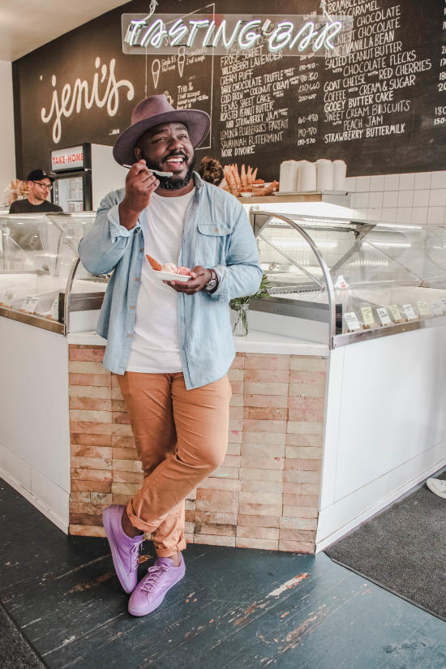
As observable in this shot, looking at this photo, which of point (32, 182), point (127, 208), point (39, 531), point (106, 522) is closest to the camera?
point (127, 208)

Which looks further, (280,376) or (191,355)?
(280,376)

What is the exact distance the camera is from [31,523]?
2.70 metres

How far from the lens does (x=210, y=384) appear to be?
204 centimetres

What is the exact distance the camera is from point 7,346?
304cm

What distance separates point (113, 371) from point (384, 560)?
1.60 m

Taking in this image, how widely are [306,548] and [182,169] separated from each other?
1864mm

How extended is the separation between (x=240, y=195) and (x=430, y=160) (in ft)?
5.54

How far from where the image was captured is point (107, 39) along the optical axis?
21.5ft

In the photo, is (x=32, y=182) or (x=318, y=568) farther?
(x=32, y=182)

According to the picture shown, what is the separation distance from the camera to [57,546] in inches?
98.8

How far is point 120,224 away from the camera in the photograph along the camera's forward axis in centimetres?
185

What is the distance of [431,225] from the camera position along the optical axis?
3.55m

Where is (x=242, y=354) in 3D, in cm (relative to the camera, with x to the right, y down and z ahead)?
(9, 10, 243)

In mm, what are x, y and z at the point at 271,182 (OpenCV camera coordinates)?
(463, -1456, 4902)

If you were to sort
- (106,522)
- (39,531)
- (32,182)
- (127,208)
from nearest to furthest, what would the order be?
(127,208), (106,522), (39,531), (32,182)

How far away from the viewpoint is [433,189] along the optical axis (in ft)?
13.1

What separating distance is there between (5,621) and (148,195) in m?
1.73

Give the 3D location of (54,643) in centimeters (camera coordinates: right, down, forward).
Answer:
(-63, 116, 191)

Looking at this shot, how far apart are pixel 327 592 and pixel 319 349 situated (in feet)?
3.49

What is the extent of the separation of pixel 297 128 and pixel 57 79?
14.4 feet

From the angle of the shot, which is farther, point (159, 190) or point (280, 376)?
point (280, 376)

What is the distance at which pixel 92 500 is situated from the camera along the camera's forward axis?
261 centimetres
